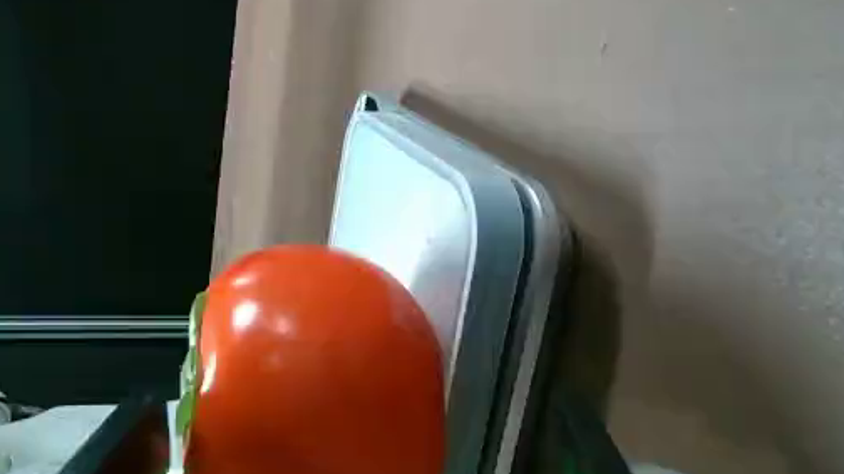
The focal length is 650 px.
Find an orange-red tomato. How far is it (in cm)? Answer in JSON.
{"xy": [317, 453], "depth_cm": 13.7}
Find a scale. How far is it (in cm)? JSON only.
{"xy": [469, 231], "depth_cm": 17.0}
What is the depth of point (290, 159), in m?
0.630
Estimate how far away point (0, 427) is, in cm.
76.1
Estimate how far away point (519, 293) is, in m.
0.169
